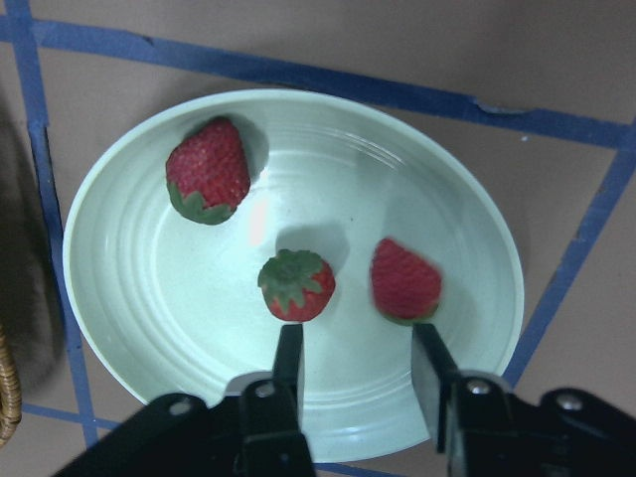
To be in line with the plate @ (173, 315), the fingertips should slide 88 mm to the left.
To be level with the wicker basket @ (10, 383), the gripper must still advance 55 mm.
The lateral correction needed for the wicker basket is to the left.
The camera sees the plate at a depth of 228 mm.
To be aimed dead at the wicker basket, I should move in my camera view down.
